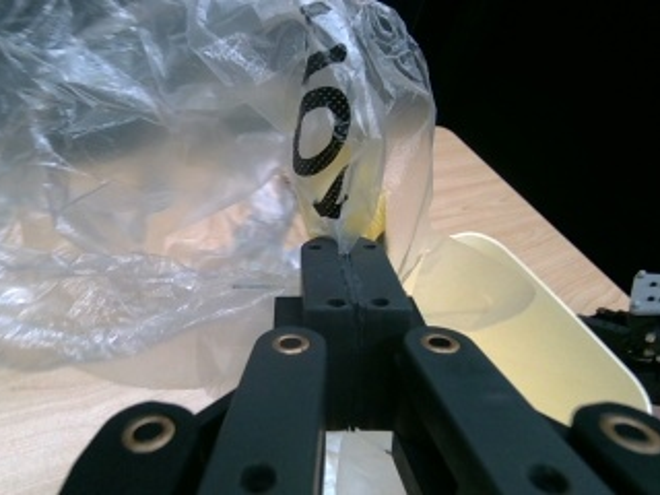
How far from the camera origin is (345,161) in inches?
4.66

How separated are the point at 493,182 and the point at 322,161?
2.008ft

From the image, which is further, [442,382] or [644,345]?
[644,345]

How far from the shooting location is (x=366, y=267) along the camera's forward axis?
10.2 centimetres

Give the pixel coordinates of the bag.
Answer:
[114, 186]

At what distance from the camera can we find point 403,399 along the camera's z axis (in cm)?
8.0

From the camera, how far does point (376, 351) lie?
84 mm

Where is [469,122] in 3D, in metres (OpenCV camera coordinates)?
(0.353, -0.320, 1.176)

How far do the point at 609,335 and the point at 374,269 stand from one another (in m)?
0.416

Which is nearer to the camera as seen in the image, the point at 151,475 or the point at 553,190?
the point at 151,475

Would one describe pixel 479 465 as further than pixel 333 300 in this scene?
No

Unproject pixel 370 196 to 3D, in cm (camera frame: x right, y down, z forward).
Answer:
(1.1, -1.4, 12.3)

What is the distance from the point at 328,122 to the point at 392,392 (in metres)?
0.070

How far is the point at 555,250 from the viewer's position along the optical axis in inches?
24.04

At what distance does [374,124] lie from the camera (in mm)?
114

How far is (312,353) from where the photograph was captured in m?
0.071

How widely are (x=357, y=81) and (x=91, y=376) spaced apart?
1.029 ft

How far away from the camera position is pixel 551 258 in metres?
0.596
